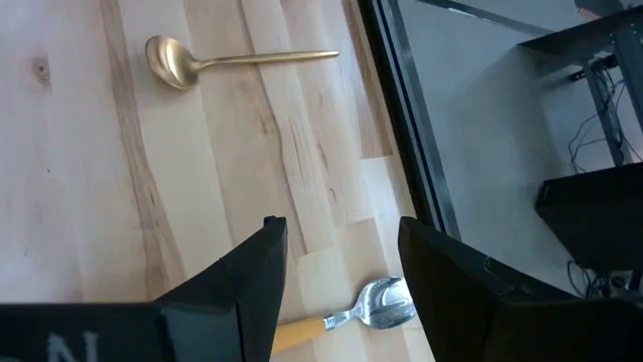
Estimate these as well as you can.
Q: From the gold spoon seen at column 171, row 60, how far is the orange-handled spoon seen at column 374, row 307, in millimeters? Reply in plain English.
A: The distance of the gold spoon seen at column 171, row 60 from the orange-handled spoon seen at column 374, row 307 is about 240 mm.
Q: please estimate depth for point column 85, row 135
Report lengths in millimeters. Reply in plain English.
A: The image puts point column 85, row 135 at a depth of 201 mm.
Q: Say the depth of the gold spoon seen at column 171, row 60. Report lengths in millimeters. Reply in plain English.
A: From the viewpoint of this photo, the gold spoon seen at column 171, row 60 is 225 mm away.
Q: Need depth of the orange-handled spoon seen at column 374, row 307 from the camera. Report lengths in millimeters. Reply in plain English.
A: The z-distance from the camera to the orange-handled spoon seen at column 374, row 307 is 264 mm.
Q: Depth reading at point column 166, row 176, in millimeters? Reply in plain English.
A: The distance between the lens and point column 166, row 176 is 219 mm.
